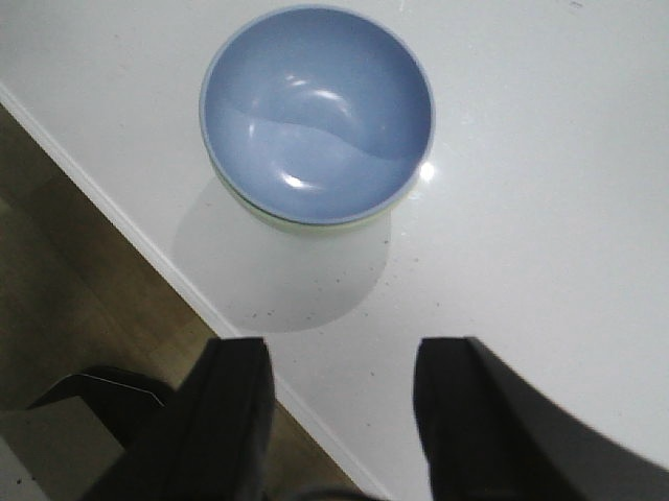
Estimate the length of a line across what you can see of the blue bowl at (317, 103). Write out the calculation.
Actual size: about 13.3 cm
Edges: (201, 115), (431, 115)
Size in pixels = 431 - 201 = 230 px
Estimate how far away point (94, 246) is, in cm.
113.8
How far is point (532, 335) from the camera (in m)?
0.327
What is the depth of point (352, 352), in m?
0.317
